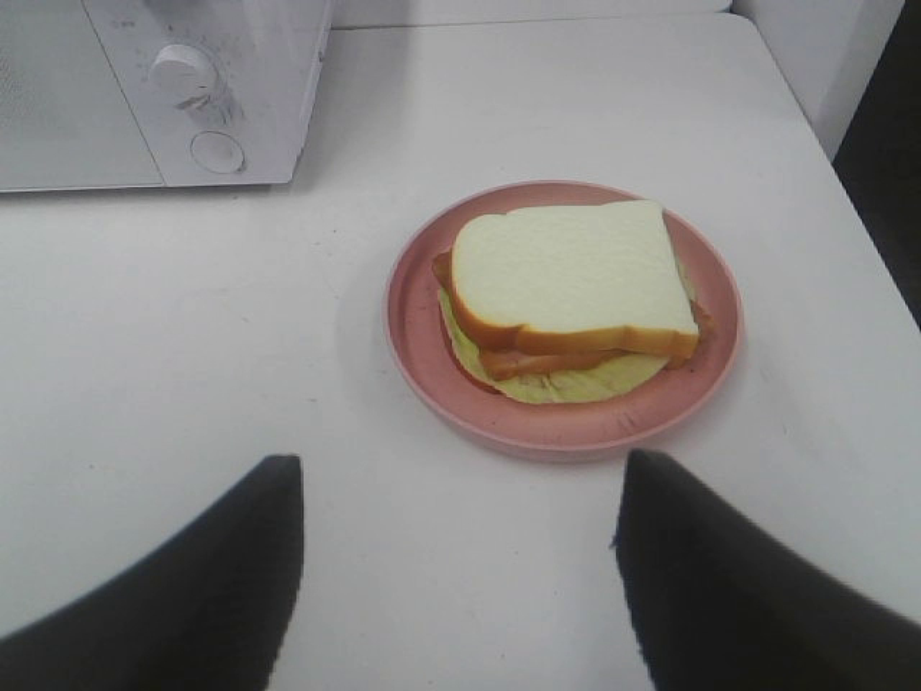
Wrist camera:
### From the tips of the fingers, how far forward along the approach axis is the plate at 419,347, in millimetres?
300 millimetres

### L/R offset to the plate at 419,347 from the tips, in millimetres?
left by 19 millimetres

